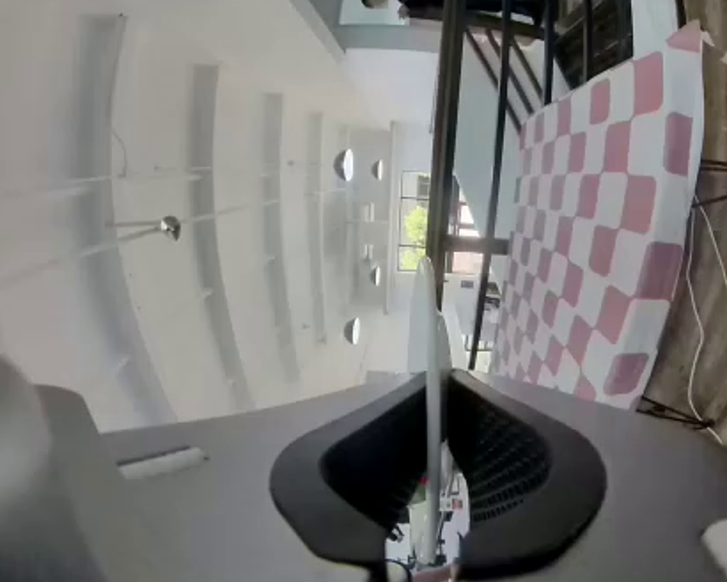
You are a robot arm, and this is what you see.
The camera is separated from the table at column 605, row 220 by 30.6 cm.
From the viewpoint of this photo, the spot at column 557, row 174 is 44.9 cm away.
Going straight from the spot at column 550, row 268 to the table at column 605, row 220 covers 21.8 cm.
